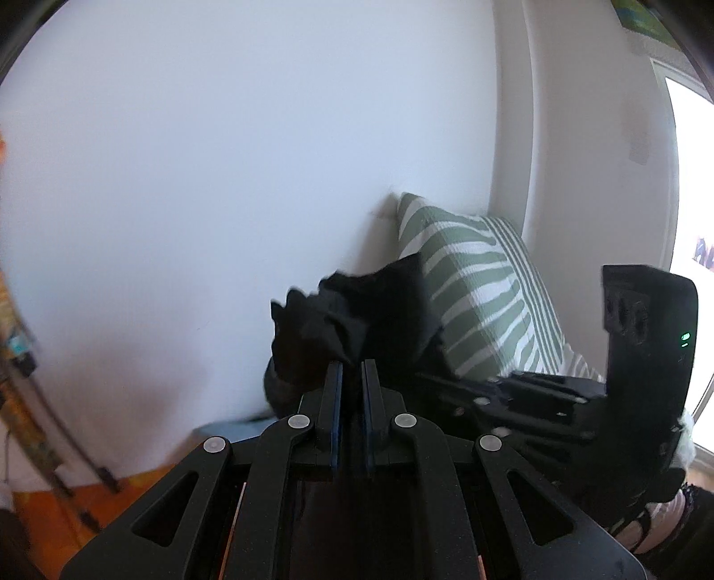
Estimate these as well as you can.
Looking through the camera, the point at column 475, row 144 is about 588 millimeters away.
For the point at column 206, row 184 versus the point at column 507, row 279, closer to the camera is the point at column 206, row 184.
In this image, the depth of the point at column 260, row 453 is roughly 66 millimeters.
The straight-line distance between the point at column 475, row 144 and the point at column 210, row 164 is 639 millimeters.
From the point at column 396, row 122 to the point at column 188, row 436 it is 620 millimeters.
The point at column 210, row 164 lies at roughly 248 millimeters from the camera.
